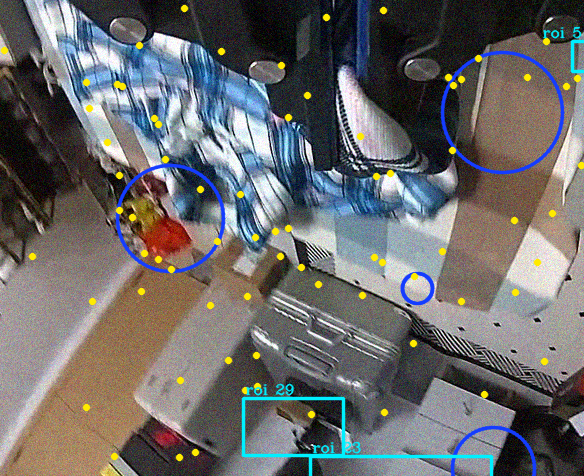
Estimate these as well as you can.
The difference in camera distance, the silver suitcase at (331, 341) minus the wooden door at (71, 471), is -0.62 m.
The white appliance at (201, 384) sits 1.51 m from the camera.
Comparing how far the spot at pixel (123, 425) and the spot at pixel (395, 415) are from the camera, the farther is the spot at pixel (123, 425).
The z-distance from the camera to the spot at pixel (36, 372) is 2.21 m.
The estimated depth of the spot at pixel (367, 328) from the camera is 1.35 m.
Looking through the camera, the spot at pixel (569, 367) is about 1.13 m away.
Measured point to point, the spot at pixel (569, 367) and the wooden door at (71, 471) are 2.39 m apart.
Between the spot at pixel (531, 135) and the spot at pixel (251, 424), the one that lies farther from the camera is the spot at pixel (251, 424).
